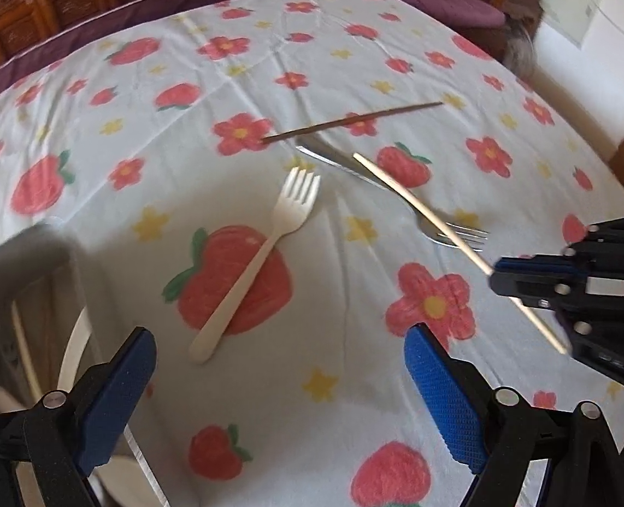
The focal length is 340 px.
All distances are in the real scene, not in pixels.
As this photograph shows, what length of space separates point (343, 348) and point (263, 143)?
18.1cm

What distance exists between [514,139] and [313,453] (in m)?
0.364

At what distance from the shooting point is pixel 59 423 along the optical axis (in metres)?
0.057

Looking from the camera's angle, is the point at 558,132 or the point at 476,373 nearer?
the point at 476,373

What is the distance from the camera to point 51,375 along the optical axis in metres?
0.171

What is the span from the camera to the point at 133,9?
0.680m

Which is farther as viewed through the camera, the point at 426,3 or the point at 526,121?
the point at 426,3

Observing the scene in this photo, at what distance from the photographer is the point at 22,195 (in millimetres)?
238

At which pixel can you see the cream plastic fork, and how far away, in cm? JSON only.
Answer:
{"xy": [260, 259], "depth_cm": 22.3}

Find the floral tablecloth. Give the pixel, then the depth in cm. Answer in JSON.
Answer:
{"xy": [172, 128], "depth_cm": 28.3}

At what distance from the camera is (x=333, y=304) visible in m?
0.217

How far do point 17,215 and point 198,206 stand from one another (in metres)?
0.193

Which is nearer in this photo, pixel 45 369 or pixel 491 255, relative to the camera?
pixel 45 369

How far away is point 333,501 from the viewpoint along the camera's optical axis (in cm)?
15.8

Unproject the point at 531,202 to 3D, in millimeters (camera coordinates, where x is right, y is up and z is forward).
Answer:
(215, 46, 274)

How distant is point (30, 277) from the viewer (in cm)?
19.2

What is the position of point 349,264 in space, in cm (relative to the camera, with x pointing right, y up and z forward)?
(2.6, -0.8, 23.1)

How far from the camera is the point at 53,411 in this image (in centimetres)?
5.9

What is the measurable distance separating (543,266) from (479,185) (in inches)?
5.51
